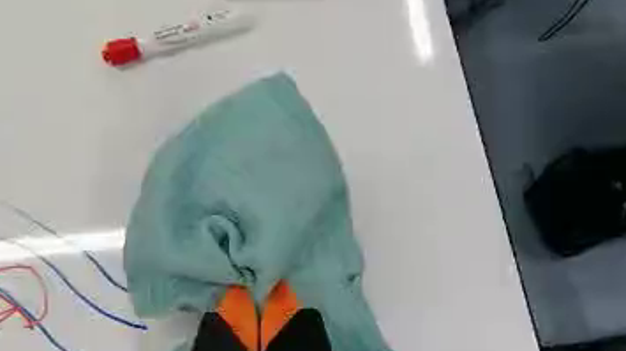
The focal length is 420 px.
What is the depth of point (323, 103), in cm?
34.4
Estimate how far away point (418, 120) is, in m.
0.340
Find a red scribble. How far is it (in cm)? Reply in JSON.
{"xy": [2, 309], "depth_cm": 31.8}
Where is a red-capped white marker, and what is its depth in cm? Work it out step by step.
Position in the image: (217, 23)
Edge pixels: (103, 57), (247, 15)
Size in pixels = √((247 − 103)² + (57 − 15)²) = 150 px
True size ≈ 12.2 cm
Distance = focal length × true size / size in pixels = 420 × 12.2 / 150 = 34.2 cm
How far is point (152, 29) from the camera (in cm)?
35.9
